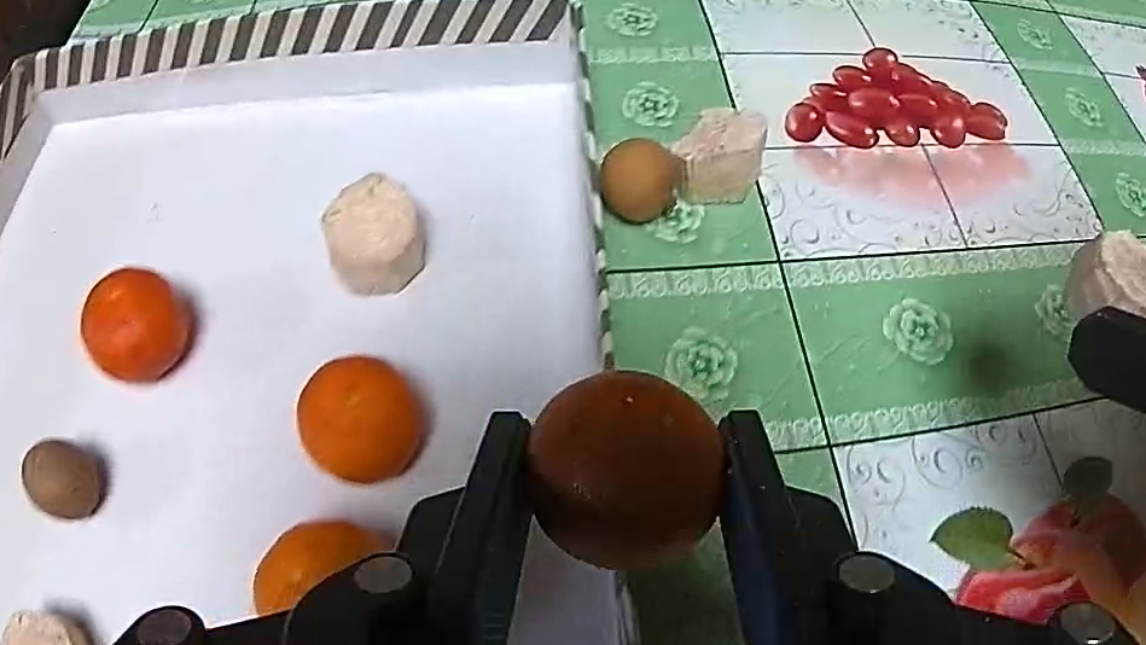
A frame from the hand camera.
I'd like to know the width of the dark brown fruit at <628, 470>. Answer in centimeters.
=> 2.8
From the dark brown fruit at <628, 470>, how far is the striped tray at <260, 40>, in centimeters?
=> 20.7
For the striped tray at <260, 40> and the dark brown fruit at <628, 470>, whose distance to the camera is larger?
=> striped tray
